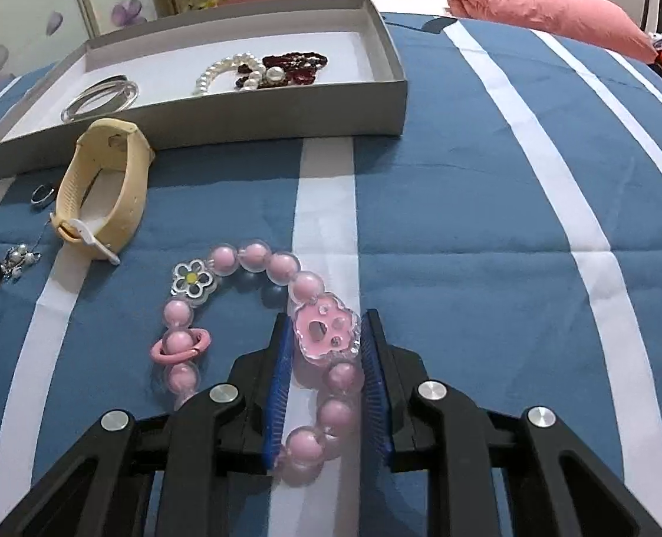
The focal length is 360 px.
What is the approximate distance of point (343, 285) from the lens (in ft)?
0.473

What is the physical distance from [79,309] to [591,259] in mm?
244

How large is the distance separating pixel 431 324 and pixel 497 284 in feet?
0.116

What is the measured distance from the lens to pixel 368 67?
0.811 ft

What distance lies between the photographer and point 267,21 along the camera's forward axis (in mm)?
297

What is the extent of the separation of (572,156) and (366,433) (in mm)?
203

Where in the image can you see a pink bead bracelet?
[269, 321]

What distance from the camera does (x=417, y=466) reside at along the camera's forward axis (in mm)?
69

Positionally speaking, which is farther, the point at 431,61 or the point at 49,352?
the point at 431,61

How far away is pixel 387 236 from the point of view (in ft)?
0.514

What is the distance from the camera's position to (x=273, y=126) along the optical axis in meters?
0.188

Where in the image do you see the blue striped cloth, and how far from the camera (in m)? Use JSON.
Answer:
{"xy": [446, 203], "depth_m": 0.166}

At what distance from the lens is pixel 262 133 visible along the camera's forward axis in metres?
0.191

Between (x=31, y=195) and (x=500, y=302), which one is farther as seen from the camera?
(x=31, y=195)

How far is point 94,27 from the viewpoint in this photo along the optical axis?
1077 millimetres

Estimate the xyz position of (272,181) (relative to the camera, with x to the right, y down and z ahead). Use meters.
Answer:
(-0.030, -0.044, 0.179)

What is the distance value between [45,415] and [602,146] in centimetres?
35.8

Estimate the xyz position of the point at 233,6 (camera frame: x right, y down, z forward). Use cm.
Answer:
(-9.9, -26.1, 28.8)

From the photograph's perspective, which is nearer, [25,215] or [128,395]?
[128,395]
